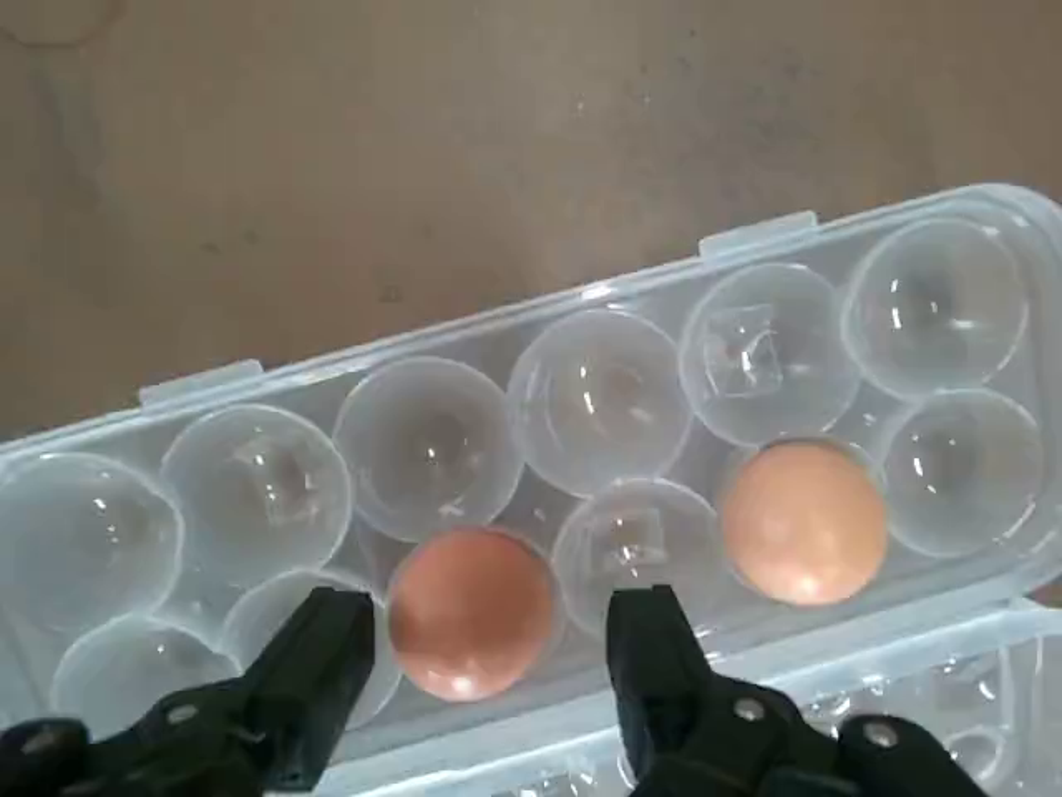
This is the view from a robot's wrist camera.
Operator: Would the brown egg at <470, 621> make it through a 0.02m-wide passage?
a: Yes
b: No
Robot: b
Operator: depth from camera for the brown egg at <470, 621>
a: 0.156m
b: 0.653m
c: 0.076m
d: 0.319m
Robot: a
